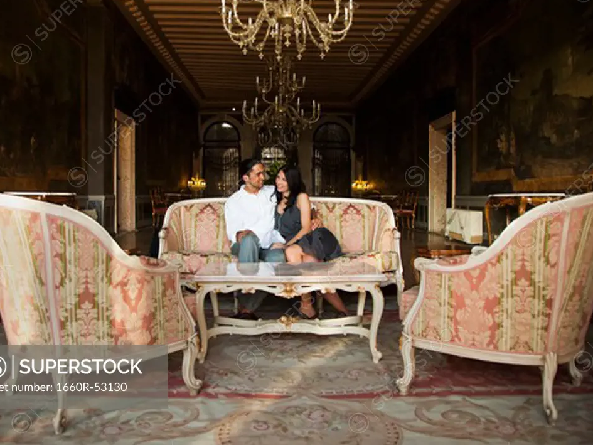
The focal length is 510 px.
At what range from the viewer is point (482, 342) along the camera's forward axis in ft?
7.84

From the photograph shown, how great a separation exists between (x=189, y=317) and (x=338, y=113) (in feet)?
58.5

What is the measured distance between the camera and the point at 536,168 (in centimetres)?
676

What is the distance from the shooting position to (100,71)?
8.62 metres

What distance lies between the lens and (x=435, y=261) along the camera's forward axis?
253 centimetres

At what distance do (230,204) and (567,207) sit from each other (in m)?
2.82

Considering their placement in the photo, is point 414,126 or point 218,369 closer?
point 218,369

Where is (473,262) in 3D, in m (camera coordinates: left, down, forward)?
(-0.82, 0.19, 2.37)

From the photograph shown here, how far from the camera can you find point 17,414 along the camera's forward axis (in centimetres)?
228

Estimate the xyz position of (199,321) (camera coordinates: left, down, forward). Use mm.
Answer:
(575, 582, 3020)

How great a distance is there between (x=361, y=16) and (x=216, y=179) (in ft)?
37.6

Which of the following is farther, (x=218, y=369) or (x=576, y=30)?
(x=576, y=30)

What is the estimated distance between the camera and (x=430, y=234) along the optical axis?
36.4ft

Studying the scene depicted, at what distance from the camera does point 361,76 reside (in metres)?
14.9

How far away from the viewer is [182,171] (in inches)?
659

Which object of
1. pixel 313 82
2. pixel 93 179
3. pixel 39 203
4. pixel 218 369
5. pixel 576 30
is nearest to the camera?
pixel 39 203

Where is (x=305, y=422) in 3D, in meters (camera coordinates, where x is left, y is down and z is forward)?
(-0.04, 0.86, 2.20)

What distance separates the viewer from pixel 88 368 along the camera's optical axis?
221cm

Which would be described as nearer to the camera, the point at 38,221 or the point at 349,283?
the point at 38,221

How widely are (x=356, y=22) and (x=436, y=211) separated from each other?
439 centimetres

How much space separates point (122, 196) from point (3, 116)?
16.9ft

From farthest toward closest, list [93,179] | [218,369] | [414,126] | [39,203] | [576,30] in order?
[414,126] > [93,179] > [576,30] > [218,369] > [39,203]

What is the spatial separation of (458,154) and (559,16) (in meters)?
3.72
